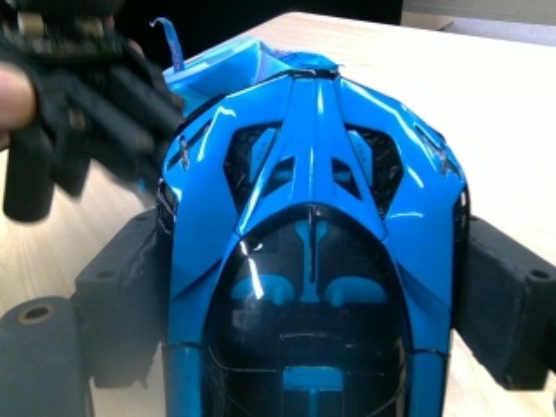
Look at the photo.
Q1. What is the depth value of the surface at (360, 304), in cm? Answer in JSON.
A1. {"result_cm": 6.9}

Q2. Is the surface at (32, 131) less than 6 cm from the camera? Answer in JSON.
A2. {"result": false}

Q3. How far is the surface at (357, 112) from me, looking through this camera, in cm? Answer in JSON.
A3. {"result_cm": 7.4}

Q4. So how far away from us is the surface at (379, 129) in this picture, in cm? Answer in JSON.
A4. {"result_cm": 7.3}

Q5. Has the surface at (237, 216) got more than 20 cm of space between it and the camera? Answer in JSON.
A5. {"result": false}

